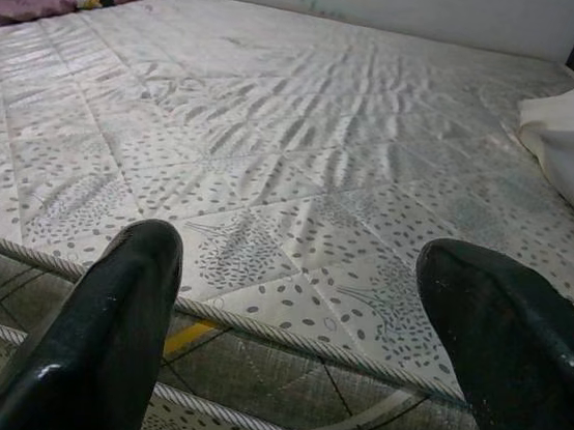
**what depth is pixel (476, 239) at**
around 0.436 metres

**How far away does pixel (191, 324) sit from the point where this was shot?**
around 0.296 metres

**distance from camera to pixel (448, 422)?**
around 0.271 metres

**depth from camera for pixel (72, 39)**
around 0.809 metres

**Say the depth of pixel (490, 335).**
around 0.073 metres

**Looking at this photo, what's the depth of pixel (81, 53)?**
around 0.749 metres

